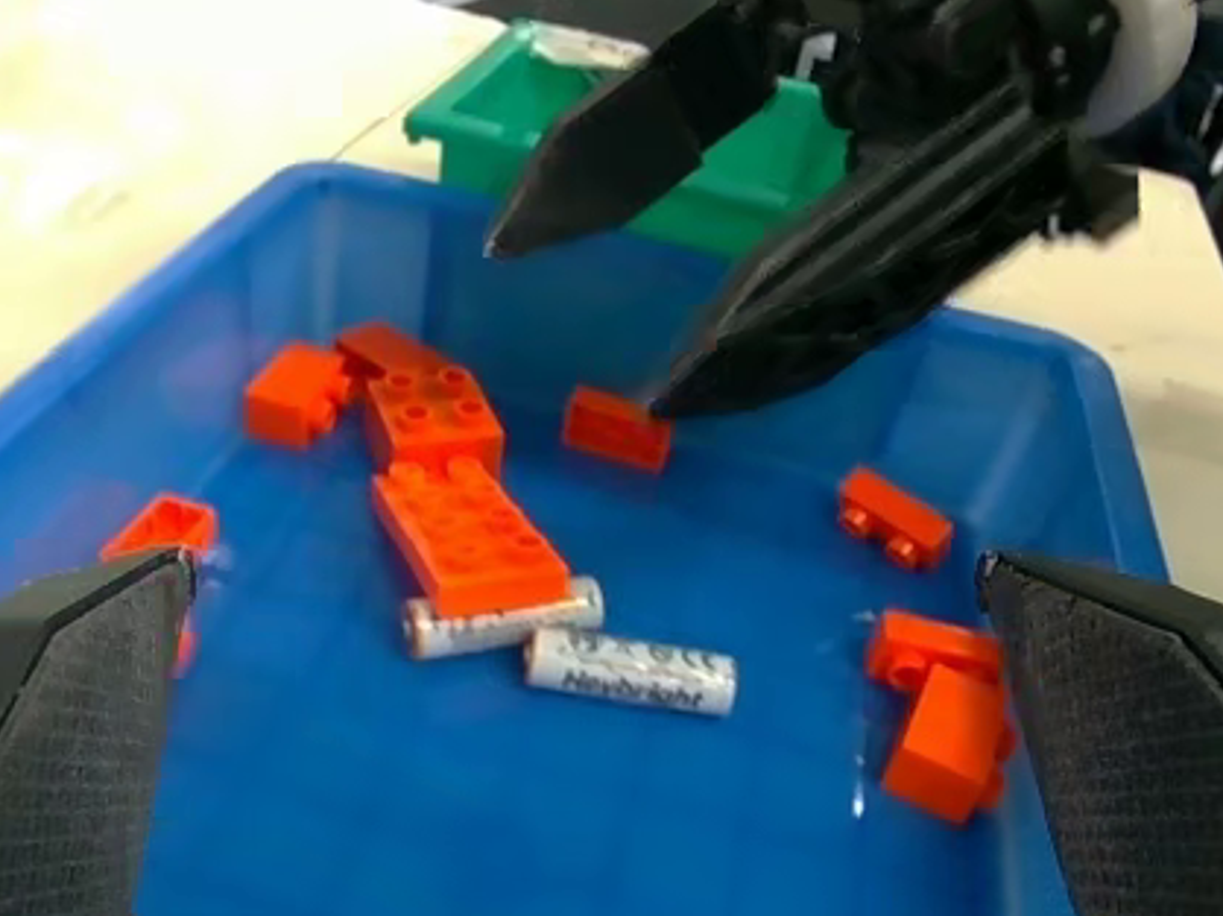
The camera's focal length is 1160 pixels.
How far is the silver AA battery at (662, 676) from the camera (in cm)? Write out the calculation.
Real size ≈ 4.7 cm
Endpoints: (526, 653), (737, 689)
Apparent size = √((737 − 526)² + (689 − 653)²) = 214 px
Depth = focal length × real size ÷ apparent size = 1160 × 4.7 ÷ 214 = 25.5 cm
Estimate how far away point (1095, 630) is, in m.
0.083
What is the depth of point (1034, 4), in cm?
18.4
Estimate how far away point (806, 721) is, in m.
0.262
